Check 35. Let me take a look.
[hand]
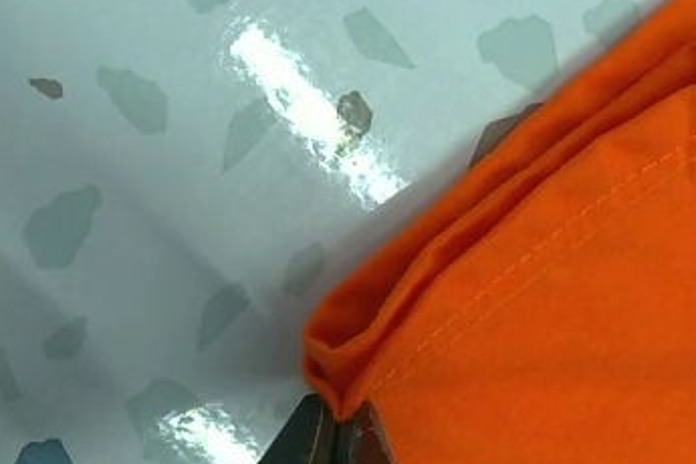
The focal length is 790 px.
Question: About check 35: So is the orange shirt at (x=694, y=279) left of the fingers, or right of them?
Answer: right

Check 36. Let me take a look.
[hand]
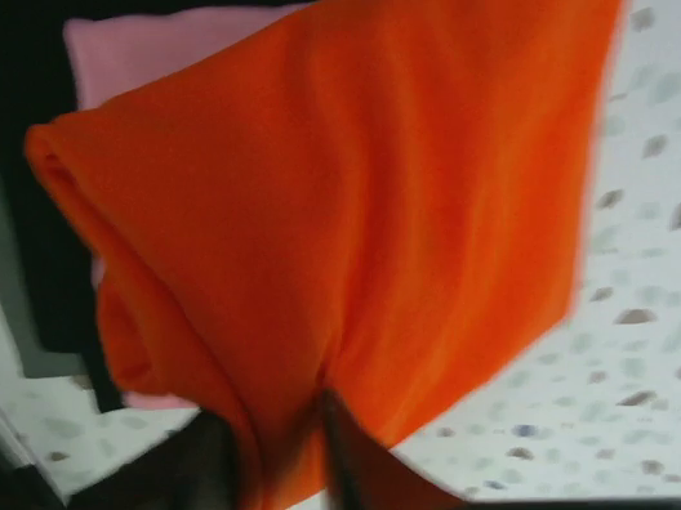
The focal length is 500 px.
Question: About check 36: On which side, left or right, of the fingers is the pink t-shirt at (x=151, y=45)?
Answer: left

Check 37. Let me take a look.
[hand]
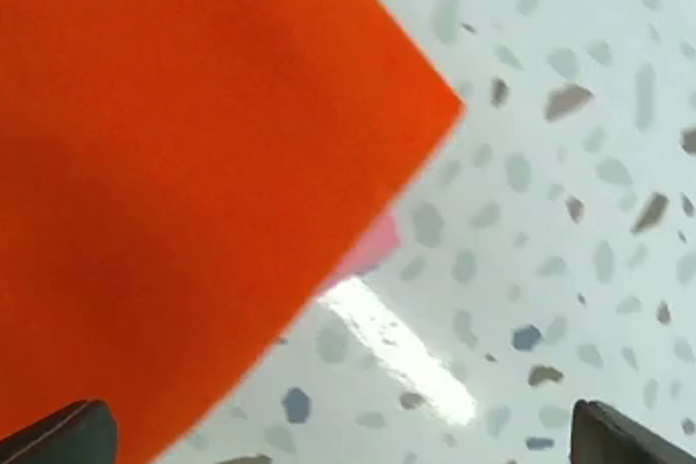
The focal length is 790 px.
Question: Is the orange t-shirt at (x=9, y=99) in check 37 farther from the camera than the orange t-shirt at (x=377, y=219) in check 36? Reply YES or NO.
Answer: YES

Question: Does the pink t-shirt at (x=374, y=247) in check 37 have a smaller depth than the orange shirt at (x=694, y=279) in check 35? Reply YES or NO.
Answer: NO

